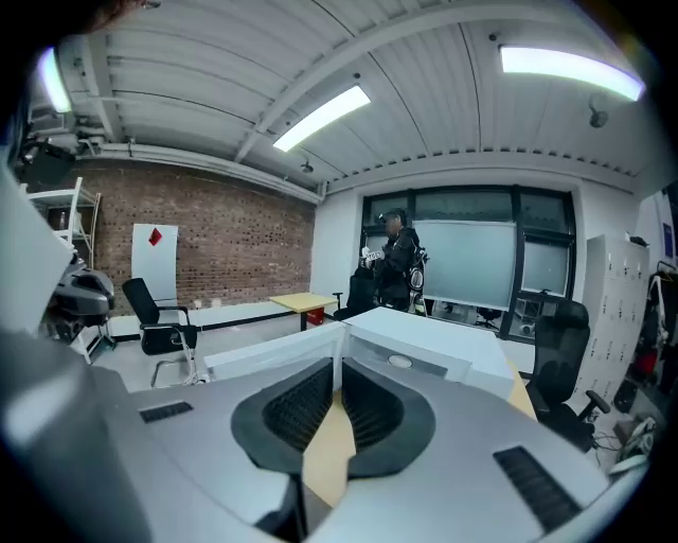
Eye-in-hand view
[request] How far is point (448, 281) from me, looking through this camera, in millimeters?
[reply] approx. 2307 millimeters
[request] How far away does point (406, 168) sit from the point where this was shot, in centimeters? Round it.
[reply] approx. 222 centimeters
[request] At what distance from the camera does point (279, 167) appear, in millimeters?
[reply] approx. 2609 millimeters
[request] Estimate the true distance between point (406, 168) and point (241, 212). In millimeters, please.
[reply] approx. 2911 millimeters
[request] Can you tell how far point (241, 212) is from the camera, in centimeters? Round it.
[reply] approx. 247 centimeters
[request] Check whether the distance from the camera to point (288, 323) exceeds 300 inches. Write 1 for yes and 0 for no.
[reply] 0
